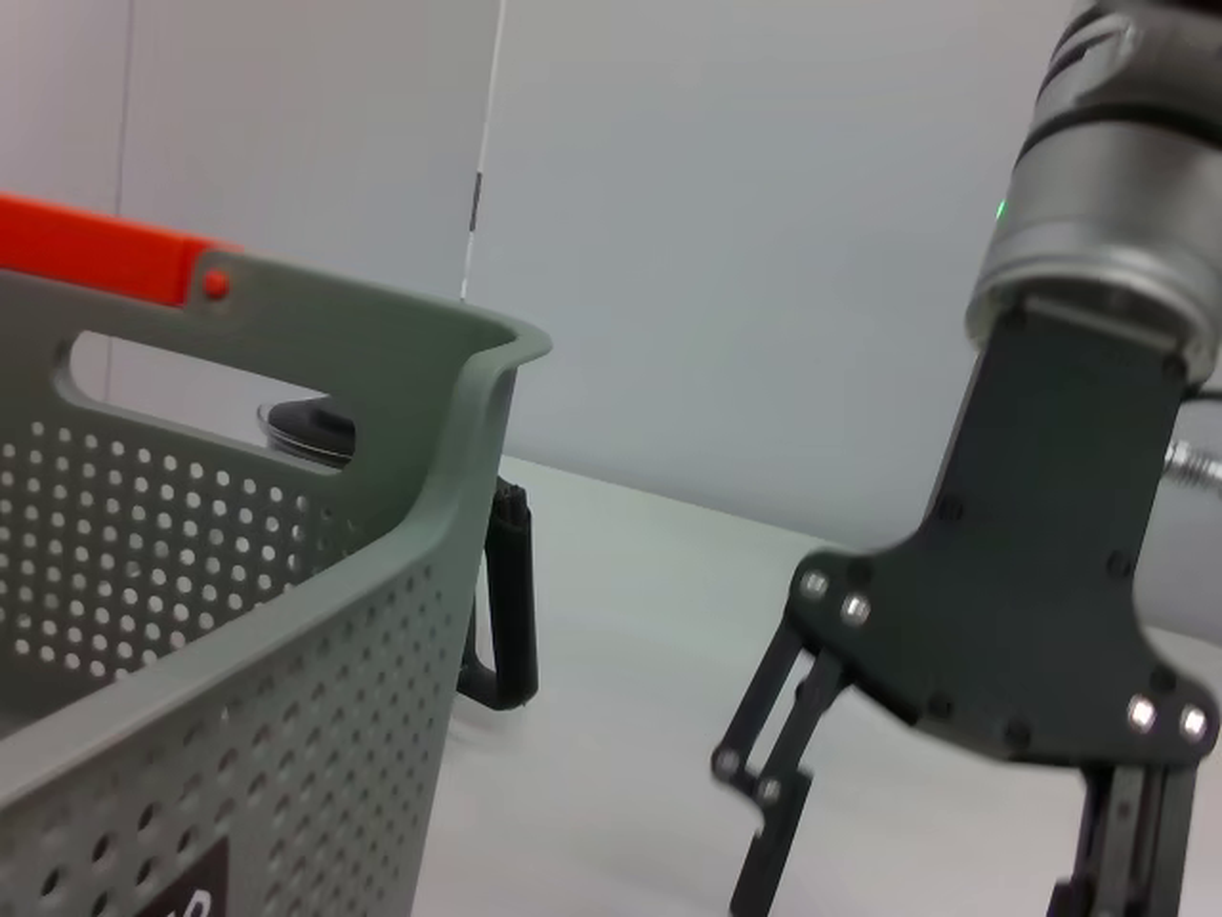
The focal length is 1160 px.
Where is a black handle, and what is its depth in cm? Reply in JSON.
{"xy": [506, 686], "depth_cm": 45.5}
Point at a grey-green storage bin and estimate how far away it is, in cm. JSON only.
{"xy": [205, 772], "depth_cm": 20.0}
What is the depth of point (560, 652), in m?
0.566
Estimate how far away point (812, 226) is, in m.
0.787
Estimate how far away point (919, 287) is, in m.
0.779
